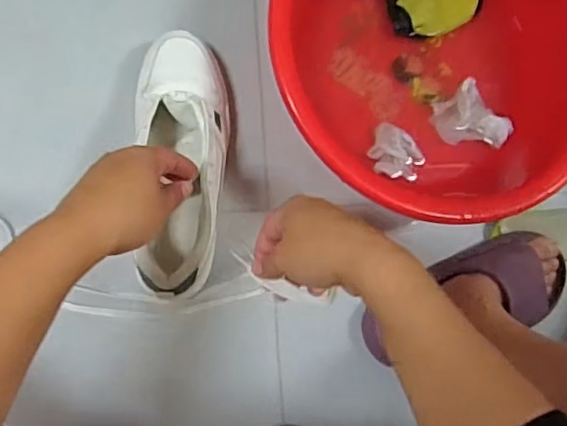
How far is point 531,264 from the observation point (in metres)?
0.687

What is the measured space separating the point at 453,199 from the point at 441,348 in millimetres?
335

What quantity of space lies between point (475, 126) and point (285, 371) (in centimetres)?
37.4

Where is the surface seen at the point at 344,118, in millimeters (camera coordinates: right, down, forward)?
(70, -114, 698)

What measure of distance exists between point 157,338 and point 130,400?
0.075 m

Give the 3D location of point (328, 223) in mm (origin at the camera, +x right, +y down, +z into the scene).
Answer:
(29, 7, 389)

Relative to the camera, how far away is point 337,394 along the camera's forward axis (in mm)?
676

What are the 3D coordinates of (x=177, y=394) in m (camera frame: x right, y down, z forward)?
(-0.124, 0.208, 0.666)

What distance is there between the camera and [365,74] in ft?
2.348

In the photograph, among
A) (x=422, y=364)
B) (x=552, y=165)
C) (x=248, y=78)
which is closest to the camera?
(x=422, y=364)

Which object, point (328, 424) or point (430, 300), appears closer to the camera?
point (430, 300)

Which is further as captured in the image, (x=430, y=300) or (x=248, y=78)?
(x=248, y=78)

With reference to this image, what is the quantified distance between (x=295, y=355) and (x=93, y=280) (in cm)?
25.0

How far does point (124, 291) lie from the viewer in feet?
2.148

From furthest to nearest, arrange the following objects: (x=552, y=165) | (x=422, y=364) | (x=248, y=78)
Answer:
(x=248, y=78) > (x=552, y=165) > (x=422, y=364)

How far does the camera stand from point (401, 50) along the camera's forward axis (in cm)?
72.2

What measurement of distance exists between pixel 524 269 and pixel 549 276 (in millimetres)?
73

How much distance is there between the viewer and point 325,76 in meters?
0.699

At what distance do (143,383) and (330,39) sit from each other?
462mm

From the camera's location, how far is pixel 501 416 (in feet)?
1.047

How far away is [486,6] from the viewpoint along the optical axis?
0.736 m

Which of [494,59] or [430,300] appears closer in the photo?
[430,300]

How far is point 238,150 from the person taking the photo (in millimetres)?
695
